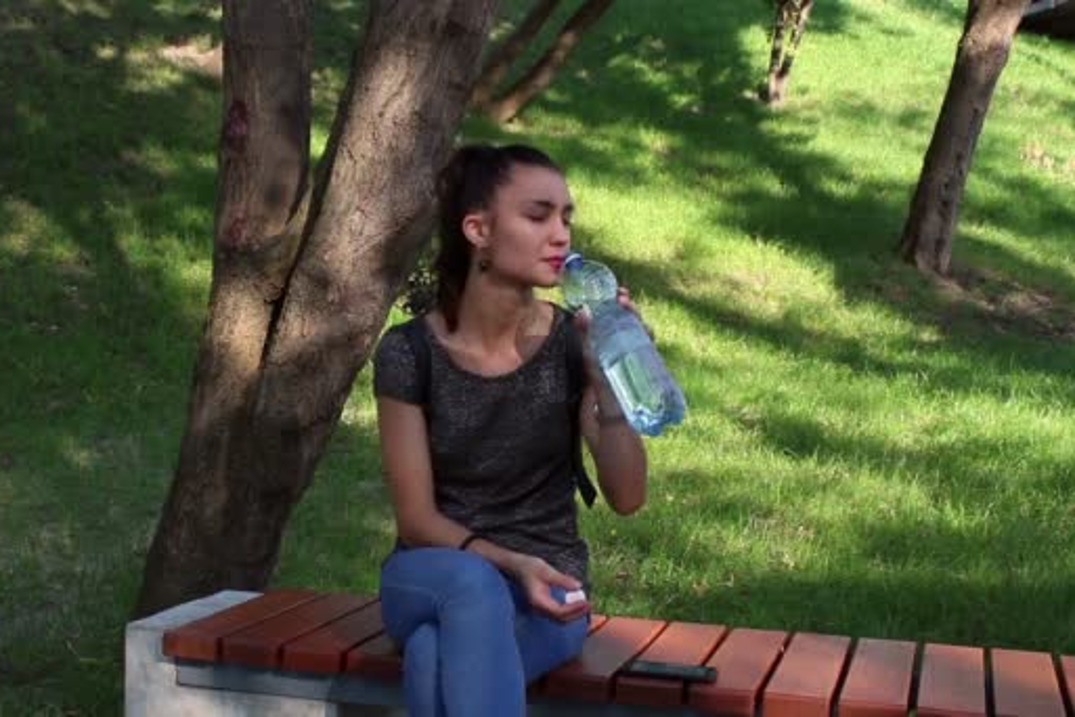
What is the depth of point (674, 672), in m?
3.856
